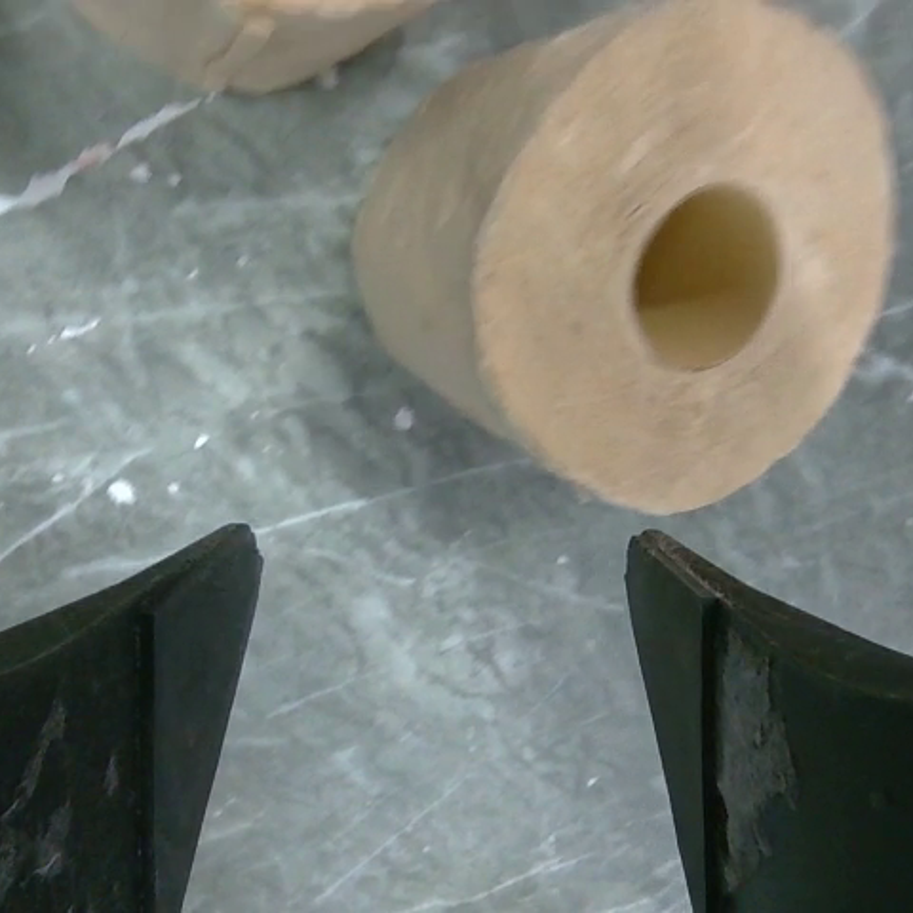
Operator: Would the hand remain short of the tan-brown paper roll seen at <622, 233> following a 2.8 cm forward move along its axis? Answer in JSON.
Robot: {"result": true}
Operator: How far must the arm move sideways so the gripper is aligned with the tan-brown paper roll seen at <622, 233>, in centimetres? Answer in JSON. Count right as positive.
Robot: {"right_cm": 3.4}
